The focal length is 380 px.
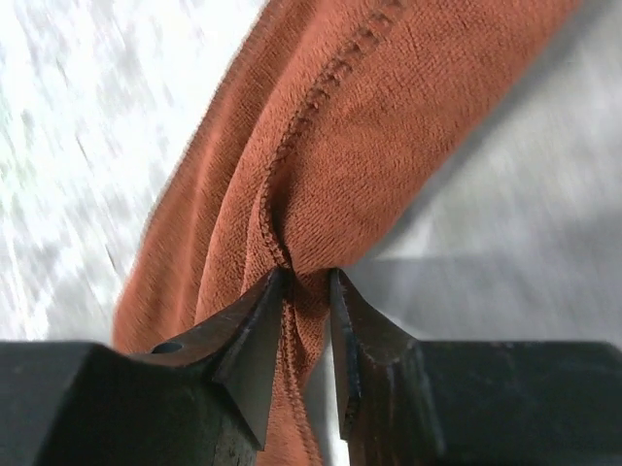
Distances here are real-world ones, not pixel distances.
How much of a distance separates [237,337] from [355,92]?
8.0cm

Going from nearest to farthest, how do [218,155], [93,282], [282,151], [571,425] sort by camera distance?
[571,425], [282,151], [218,155], [93,282]

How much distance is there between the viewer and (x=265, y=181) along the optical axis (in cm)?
13.5

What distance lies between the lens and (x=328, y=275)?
140mm

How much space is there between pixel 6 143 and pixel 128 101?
0.442 feet

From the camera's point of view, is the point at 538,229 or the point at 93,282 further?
the point at 93,282

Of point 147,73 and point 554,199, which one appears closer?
point 554,199

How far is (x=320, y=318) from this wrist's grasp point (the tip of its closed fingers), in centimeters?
1.7

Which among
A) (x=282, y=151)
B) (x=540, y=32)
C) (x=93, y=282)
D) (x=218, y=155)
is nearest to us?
(x=540, y=32)

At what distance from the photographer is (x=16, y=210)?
0.888 ft

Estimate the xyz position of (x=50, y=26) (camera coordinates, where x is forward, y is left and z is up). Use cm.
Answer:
(20.3, 14.4, 11.0)

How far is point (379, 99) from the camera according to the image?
0.375 feet

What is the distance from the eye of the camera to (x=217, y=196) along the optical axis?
16.0 centimetres

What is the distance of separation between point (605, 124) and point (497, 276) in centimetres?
5.2

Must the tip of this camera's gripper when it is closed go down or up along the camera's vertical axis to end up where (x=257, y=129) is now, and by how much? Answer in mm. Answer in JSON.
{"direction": "up", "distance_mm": 55}

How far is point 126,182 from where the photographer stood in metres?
0.202

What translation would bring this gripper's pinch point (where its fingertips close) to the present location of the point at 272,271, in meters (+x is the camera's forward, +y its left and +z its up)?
(-0.010, 0.012, 0.004)

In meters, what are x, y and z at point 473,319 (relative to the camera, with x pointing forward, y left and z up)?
(0.130, -0.053, -0.030)

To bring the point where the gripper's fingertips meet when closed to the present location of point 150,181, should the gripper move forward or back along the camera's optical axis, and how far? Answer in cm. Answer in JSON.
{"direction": "forward", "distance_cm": 4.4}

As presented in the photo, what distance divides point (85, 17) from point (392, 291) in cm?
19.8

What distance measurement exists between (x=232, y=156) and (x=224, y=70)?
0.036 meters

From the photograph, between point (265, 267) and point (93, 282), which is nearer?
point (265, 267)

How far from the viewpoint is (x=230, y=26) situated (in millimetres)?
149

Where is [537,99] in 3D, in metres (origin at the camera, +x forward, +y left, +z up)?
(0.106, -0.061, 0.037)

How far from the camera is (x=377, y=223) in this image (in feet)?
0.420

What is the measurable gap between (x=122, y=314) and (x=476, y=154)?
19.9 cm

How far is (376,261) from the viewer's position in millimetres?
142
